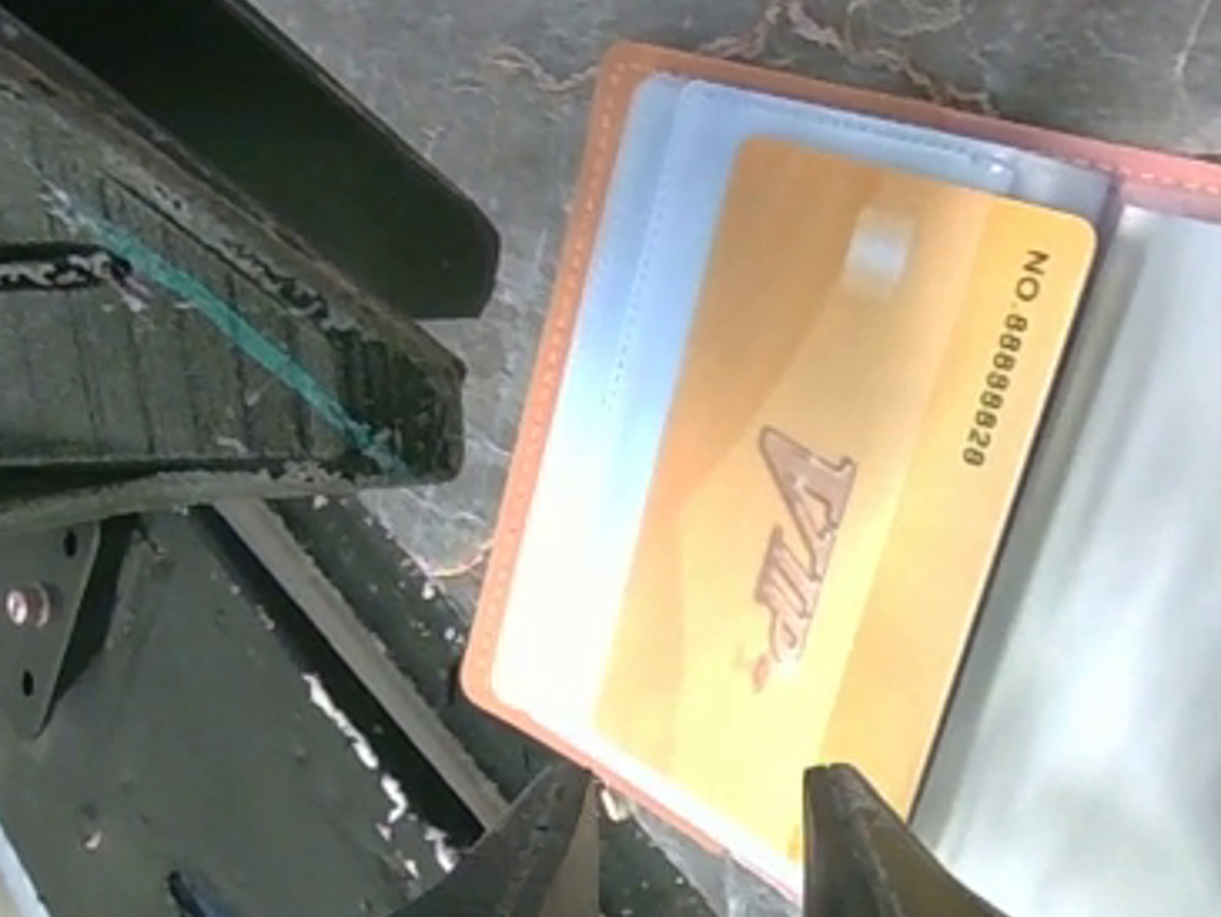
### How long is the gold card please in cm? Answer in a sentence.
It measures roughly 8.6 cm.

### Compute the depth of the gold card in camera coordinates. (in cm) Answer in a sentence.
The camera is 17.3 cm from the gold card.

